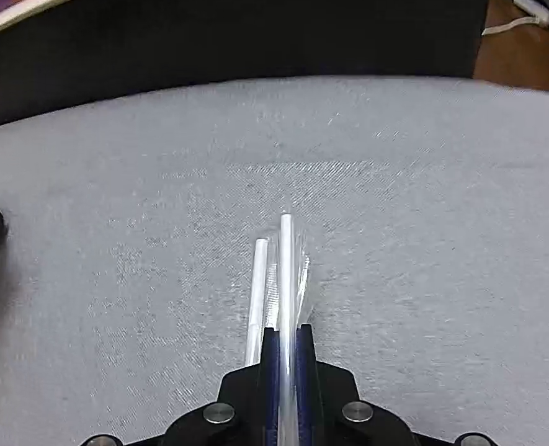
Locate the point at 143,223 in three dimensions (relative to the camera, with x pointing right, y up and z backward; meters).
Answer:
(-0.071, 0.000, -0.200)

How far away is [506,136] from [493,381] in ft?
0.472

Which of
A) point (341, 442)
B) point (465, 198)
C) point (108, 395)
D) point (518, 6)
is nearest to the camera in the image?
point (341, 442)

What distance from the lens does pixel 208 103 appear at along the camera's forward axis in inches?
9.54

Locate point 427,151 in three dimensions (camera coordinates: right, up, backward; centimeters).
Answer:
(8.4, 4.1, -19.7)

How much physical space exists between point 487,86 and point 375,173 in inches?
4.64

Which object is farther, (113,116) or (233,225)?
(113,116)

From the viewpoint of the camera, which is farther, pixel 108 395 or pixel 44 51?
pixel 44 51

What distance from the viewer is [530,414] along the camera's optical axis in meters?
0.120

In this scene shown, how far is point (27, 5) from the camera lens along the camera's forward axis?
209 mm

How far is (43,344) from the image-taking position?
0.562 ft

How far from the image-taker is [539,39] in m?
0.749

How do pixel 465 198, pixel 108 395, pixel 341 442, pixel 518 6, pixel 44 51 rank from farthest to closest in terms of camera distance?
1. pixel 518 6
2. pixel 44 51
3. pixel 465 198
4. pixel 108 395
5. pixel 341 442

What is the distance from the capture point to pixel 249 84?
0.247 metres

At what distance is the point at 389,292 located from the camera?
0.160 metres

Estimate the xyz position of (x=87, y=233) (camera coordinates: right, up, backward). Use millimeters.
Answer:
(-109, -5, -203)

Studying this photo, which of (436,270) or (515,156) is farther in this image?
(515,156)

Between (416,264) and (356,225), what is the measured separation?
1.36 inches

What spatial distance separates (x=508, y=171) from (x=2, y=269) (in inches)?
12.38

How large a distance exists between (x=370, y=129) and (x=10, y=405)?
25.8cm

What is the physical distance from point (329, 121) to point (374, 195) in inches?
2.24

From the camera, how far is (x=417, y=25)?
0.654ft

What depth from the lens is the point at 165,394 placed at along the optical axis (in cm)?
15.1
